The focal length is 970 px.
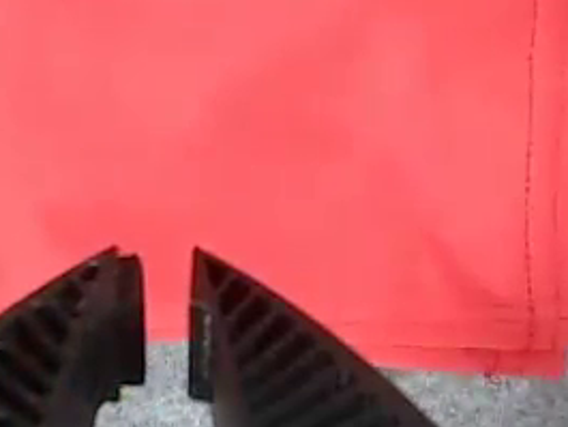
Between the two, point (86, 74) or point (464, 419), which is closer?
point (86, 74)

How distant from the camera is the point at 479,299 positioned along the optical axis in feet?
0.704

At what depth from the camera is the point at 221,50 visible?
205mm

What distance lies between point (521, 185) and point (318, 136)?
0.043m

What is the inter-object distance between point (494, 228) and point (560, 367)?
36 mm

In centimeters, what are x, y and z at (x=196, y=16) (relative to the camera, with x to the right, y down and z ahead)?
(-1.9, -4.2, 20.5)

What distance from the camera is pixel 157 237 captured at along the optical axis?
0.212 metres

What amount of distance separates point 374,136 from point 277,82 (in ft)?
0.076

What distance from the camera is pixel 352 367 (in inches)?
4.40

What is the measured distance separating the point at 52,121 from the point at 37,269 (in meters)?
0.034

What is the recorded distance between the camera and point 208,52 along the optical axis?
205mm

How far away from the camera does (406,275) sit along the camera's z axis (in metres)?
0.212

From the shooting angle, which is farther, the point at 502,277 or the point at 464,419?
the point at 464,419

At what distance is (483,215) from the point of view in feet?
0.689

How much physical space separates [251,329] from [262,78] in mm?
94

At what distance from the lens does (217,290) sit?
13.1 cm

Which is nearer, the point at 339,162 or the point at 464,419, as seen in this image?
the point at 339,162

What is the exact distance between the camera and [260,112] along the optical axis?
20.6 centimetres

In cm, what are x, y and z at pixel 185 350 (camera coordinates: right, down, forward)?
(-2.7, 3.7, 26.7)

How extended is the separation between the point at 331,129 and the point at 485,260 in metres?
0.043

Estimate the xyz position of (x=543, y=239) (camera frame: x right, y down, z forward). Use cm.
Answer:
(5.5, 0.5, 21.3)
